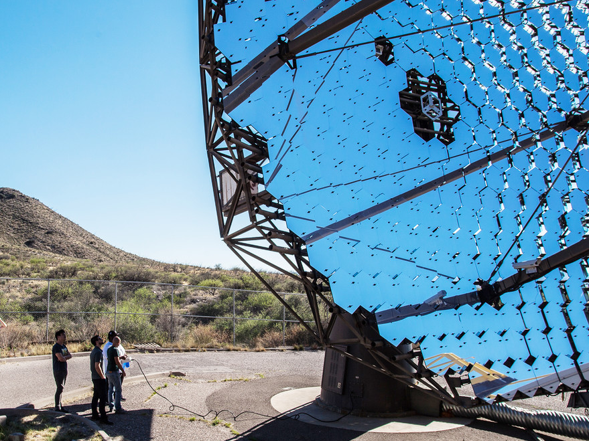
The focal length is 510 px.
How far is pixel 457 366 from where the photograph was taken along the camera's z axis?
25.3 feet

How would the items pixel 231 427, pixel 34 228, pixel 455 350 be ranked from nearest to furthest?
pixel 455 350, pixel 231 427, pixel 34 228

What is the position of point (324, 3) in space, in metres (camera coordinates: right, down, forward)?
(0.38, -2.94, 6.96)

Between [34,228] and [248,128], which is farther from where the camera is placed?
[34,228]

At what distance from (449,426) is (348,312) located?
397 centimetres

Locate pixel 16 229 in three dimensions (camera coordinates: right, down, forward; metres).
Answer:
(-33.11, 1.05, 57.42)

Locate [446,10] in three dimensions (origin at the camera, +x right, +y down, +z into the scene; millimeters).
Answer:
(2277, -3197, 8008)

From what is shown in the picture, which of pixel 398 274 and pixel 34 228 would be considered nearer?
pixel 398 274

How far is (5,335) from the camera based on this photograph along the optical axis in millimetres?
18919

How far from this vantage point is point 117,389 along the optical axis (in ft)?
34.1

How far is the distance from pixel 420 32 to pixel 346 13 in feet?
8.30

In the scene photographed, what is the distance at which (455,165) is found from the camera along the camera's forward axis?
28.4 ft

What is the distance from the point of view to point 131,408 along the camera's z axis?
10.9 m

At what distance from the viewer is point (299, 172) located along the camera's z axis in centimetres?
781

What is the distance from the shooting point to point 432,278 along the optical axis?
8.21 meters

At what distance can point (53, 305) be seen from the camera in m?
24.7

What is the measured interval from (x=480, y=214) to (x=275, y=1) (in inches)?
177

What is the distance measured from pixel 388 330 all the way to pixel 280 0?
5.07m

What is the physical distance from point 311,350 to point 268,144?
16948 millimetres

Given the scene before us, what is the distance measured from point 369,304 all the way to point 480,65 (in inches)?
164

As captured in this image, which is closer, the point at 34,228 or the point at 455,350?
the point at 455,350

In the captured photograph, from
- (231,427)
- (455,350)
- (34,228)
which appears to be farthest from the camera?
(34,228)

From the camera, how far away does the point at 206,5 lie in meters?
7.33
